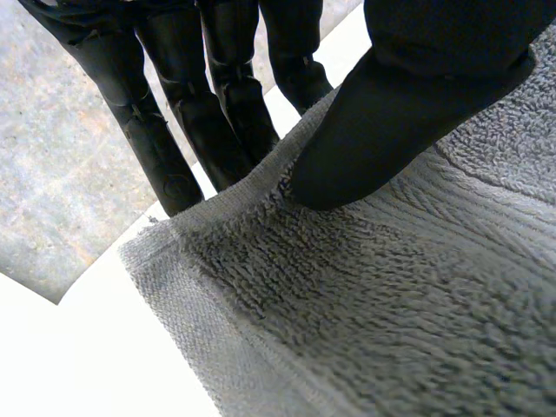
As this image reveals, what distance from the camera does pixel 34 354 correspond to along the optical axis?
1.385 ft

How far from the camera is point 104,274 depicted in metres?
0.472

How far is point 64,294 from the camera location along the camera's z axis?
22.08 inches

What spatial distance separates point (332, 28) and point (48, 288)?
66.4 cm

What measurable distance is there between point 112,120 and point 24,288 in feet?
0.947

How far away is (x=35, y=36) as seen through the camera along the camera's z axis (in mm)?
459

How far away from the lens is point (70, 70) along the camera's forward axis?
1.589 feet

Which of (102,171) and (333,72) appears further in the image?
(102,171)

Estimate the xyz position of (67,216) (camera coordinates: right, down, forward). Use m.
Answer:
(-0.333, 0.008, 0.532)

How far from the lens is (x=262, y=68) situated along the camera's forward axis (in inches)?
23.28

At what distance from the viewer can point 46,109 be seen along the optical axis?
48.5cm

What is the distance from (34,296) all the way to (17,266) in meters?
0.056

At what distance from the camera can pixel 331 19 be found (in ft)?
2.022

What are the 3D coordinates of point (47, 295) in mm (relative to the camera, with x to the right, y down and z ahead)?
(-377, 138, 550)

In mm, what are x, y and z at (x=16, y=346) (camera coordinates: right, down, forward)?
(-323, 166, 415)

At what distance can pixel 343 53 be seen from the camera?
47.6 cm

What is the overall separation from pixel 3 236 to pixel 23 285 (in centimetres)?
8.4

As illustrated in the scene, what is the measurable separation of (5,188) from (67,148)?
0.102 metres

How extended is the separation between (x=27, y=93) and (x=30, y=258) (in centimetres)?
24.8
